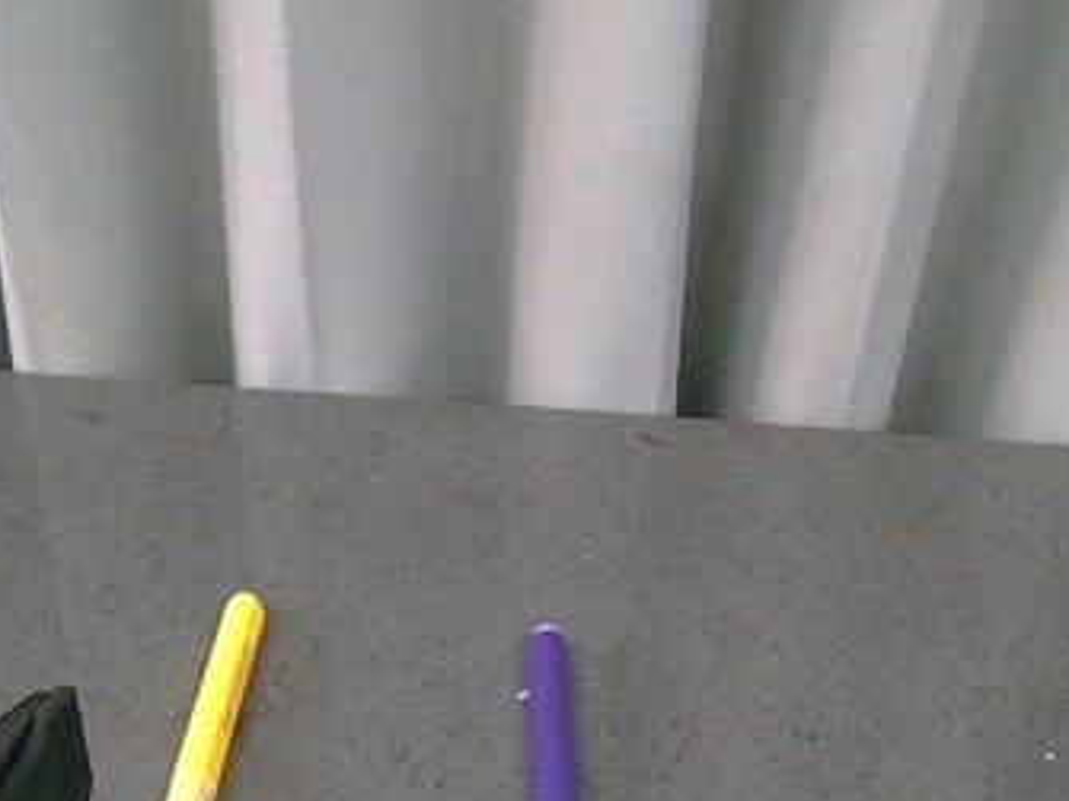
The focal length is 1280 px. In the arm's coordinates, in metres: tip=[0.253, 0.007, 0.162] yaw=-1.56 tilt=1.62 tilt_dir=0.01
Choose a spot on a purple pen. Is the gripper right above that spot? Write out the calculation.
Purple pen: pixel (553, 773)
Going straight down, the gripper lands: below the picture
Error right in the picture ≈ 0.026 m
Error up in the picture ≈ 0.259 m
Picture right, in the arm's axes = (cos(yaw), sin(yaw)) = (cos(-1.56), sin(-1.56)) = (0.011, -1.000)
Picture up, in the arm's axes = (-sin(yaw), cos(yaw)) = (1.000, 0.011)
Move = error right * picture right + error up * picture up = 0.026 * (0.011, -1.000) + 0.259 * (1.000, 0.011) = (0.259, -0.023) m
Target = tip + move = (0.253, 0.007) + (0.259, -0.023) = (0.512, -0.016) m
Distance to move = sqrt(0.259^2 + (-0.023)^2) = 0.260 m
Lined up (within 0.02 m)? 0.260 >= 0.02, so no
